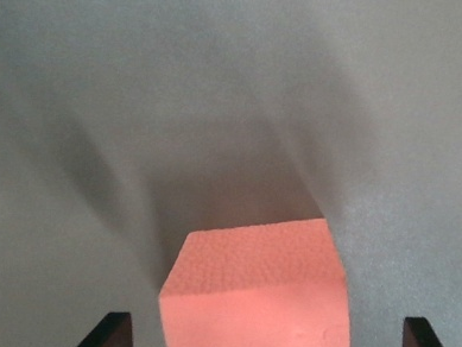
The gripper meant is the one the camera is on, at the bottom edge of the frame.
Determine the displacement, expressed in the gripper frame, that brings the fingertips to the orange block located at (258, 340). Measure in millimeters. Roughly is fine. 2mm left / 8mm up / 17mm back
